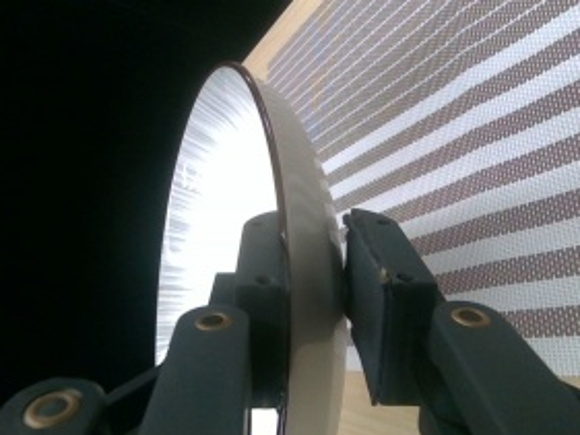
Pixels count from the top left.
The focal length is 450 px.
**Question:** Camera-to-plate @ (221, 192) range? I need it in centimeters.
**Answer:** 21.8

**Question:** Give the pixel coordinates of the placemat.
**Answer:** (539, 174)

